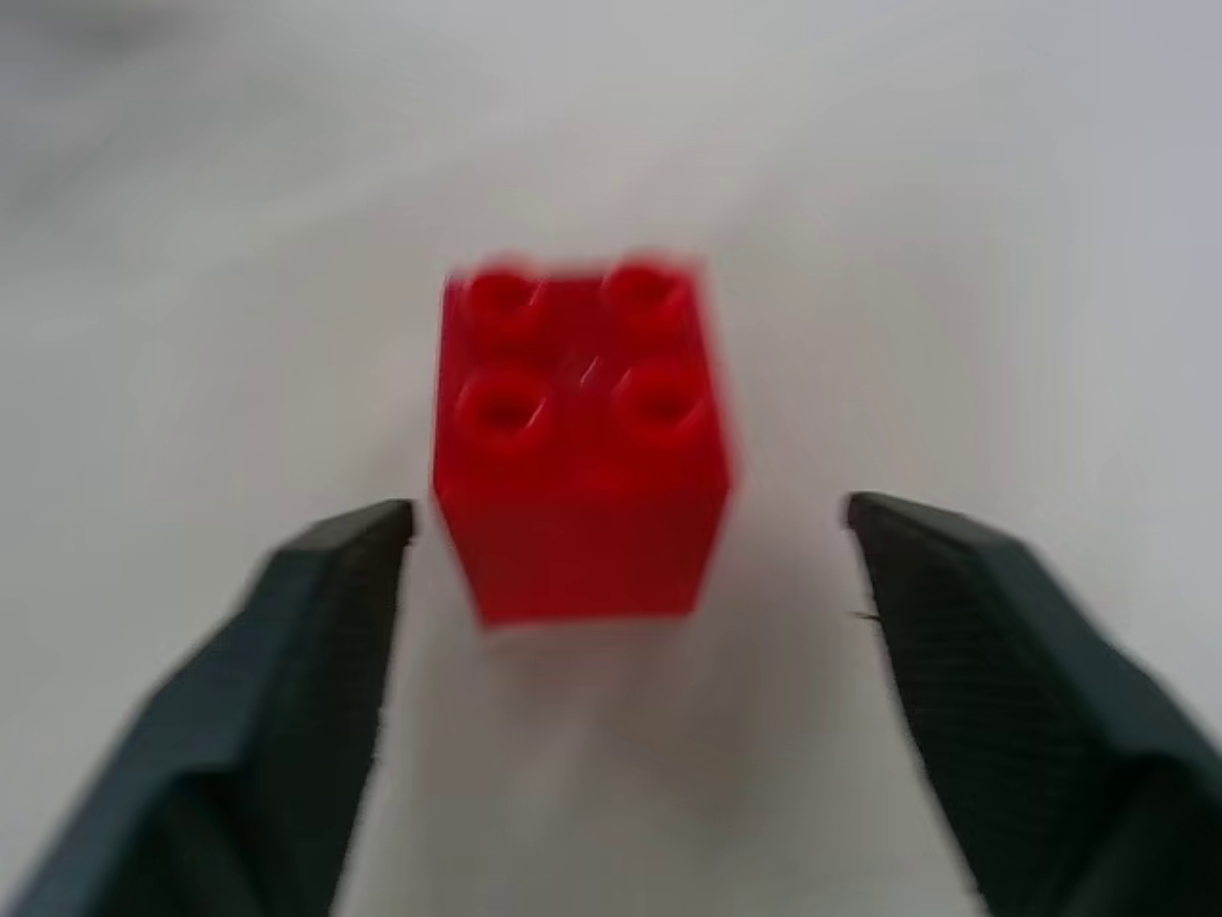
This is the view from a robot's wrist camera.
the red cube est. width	3.5 cm
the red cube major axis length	5.2 cm
